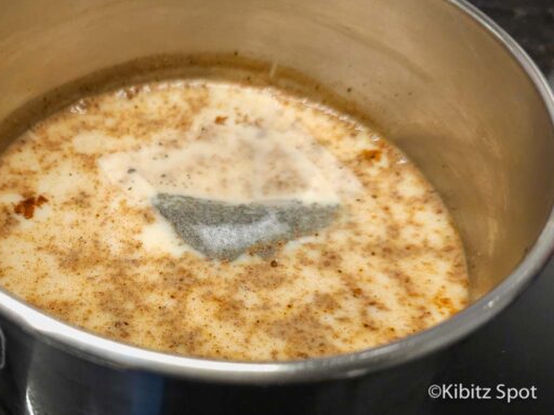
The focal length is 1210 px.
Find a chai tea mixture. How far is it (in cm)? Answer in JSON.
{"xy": [215, 226], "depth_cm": 35.5}
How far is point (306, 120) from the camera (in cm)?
40.1
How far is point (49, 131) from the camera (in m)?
0.385
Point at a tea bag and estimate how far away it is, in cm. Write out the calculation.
Location: (241, 224)
Edges: (153, 204), (328, 224)
Apparent size = √((328 - 153)² + (224 - 204)²) = 176 px
True size ≈ 5.2 cm
Depth = focal length · true size / apparent size = 1210 · 5.2 / 176 = 35.8 cm
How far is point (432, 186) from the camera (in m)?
0.381
